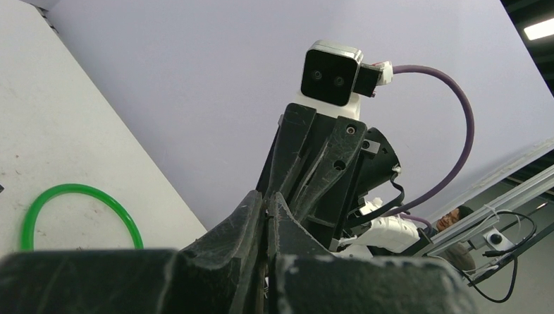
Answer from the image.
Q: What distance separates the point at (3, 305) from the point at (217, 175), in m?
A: 0.786 m
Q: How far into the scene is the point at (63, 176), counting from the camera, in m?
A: 0.473 m
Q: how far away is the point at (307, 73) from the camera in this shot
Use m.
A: 0.247 m
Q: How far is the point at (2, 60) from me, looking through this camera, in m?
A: 0.512 m
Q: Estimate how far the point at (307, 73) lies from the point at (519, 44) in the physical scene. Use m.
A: 0.822 m
